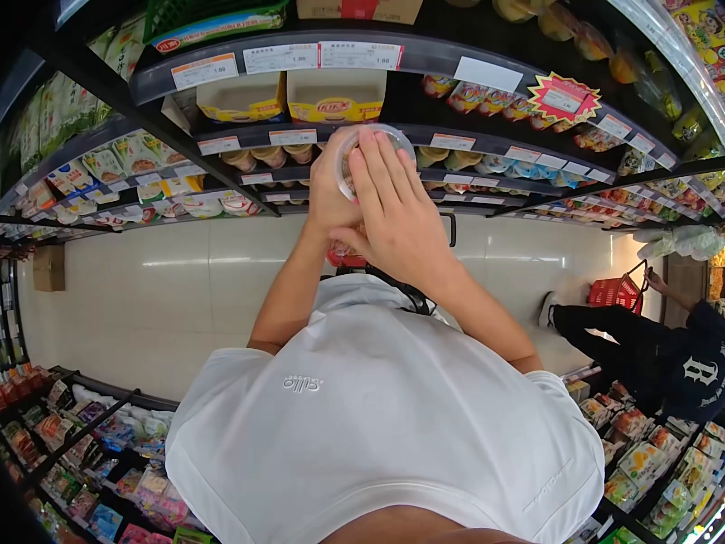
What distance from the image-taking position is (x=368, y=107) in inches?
16.54

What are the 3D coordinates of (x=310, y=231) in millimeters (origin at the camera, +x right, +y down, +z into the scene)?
(-62, -48, 328)

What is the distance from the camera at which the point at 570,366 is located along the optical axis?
142.7 cm

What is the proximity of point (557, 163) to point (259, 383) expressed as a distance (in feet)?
2.54

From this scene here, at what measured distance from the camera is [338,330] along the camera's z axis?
0.37 m

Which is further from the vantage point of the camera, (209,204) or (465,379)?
(209,204)

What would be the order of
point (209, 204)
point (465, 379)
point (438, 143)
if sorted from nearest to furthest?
1. point (465, 379)
2. point (438, 143)
3. point (209, 204)

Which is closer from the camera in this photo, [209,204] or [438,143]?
[438,143]

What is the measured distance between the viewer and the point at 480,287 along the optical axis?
32.4 cm

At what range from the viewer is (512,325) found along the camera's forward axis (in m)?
0.35

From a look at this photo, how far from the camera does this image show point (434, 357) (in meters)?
0.29

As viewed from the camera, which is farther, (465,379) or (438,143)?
(438,143)

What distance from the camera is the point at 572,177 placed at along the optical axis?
27.14 inches

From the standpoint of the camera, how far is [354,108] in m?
0.41

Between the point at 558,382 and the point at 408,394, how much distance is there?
0.23m

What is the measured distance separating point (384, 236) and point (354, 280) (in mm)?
299

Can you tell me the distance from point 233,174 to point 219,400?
672mm

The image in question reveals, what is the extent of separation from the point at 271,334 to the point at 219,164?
516 millimetres

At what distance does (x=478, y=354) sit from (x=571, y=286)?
1680 mm

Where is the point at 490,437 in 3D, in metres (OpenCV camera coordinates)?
(0.099, 0.132, 0.175)

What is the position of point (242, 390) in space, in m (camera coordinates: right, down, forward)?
(-0.112, 0.107, 0.221)

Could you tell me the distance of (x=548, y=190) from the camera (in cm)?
83.9

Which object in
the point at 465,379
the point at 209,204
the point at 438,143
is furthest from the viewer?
the point at 209,204
